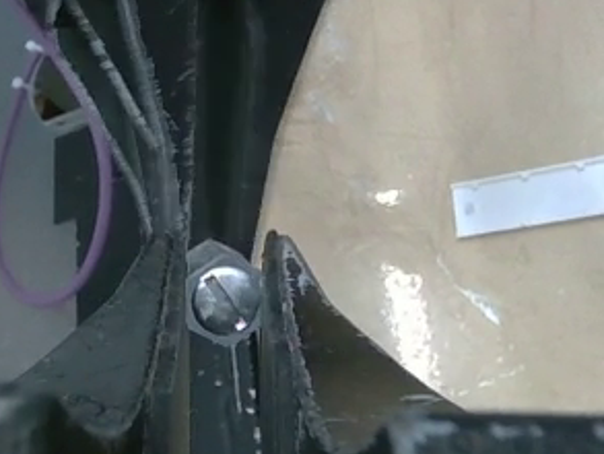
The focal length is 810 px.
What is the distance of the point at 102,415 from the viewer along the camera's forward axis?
0.070 metres

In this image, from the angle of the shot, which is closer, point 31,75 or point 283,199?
point 283,199

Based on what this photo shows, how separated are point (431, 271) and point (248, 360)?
0.349ft

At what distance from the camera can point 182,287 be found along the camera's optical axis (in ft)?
0.377

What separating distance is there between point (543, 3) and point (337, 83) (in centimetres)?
12.2

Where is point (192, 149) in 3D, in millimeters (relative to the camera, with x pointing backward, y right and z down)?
(-186, -25, -18)

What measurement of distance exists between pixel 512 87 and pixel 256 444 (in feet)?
0.743

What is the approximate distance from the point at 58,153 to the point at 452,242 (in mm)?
271

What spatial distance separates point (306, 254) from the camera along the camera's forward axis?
446mm

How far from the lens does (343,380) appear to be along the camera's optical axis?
0.084 m

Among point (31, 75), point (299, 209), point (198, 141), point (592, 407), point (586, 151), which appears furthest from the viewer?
point (31, 75)

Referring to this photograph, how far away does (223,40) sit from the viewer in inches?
7.01

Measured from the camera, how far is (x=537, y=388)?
378 mm

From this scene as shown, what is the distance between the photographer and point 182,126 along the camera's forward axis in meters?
0.183

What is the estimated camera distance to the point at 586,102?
414 millimetres

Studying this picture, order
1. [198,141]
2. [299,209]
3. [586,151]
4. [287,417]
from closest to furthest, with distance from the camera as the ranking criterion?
[287,417], [198,141], [586,151], [299,209]

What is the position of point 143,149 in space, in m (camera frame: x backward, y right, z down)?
(-0.200, -0.040, -0.019)

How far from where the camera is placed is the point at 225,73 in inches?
7.14

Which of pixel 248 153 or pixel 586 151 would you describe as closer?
pixel 248 153

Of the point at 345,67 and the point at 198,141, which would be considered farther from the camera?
the point at 345,67

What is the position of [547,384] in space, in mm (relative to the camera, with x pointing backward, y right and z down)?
(-377, 108, 69)

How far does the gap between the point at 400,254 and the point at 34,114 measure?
289mm

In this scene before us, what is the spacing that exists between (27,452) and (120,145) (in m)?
0.177
